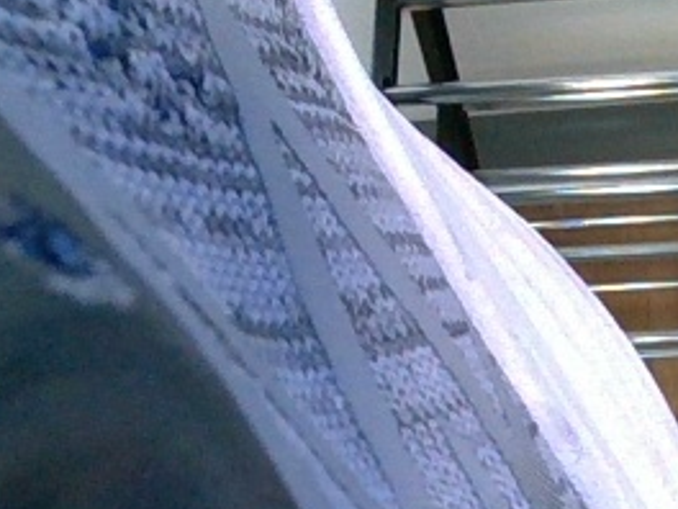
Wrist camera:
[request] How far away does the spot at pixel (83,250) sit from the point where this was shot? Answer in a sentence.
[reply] The depth at the spot at pixel (83,250) is 2.5 inches.
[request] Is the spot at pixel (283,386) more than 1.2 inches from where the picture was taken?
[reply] yep
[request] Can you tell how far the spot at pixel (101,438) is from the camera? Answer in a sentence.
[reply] Seen from the camera, the spot at pixel (101,438) lies at a depth of 2.3 inches.
